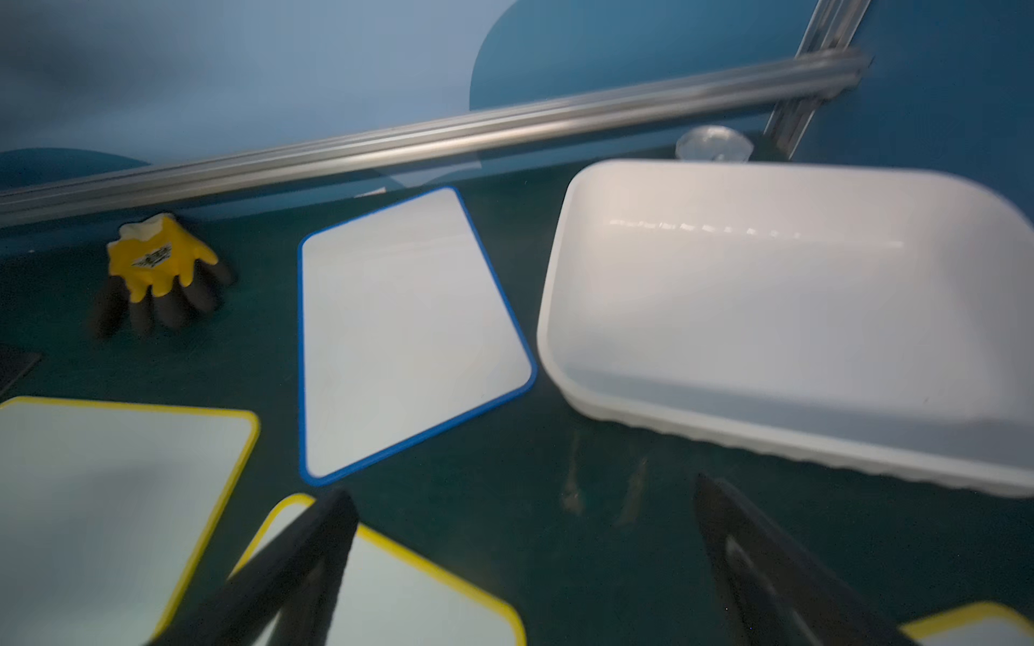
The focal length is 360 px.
Prompt: Grasp planning: width of the blue-edged whiteboard located at (403, 335)?
[1] 146 mm
[2] 221 mm
[3] 334 mm
Response: [2]

Prompt: What's the distance to the empty storage box located at (783, 335) from the camera position?
[1] 196 mm
[2] 320 mm
Response: [2]

